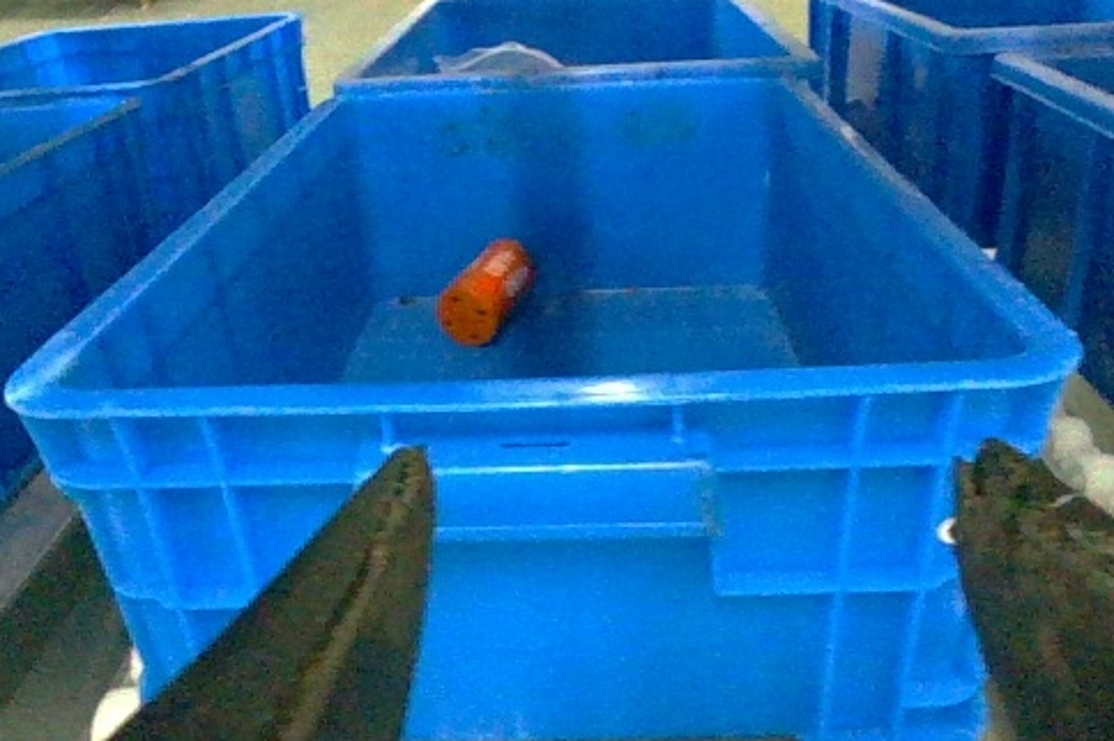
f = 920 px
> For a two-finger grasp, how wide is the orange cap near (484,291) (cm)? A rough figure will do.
Maybe 4 centimetres.
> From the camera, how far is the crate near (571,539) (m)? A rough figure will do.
It's about 0.28 metres away.
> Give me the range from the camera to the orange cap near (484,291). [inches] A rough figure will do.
Approximately 24 inches.
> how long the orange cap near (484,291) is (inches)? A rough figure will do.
3 inches or so.
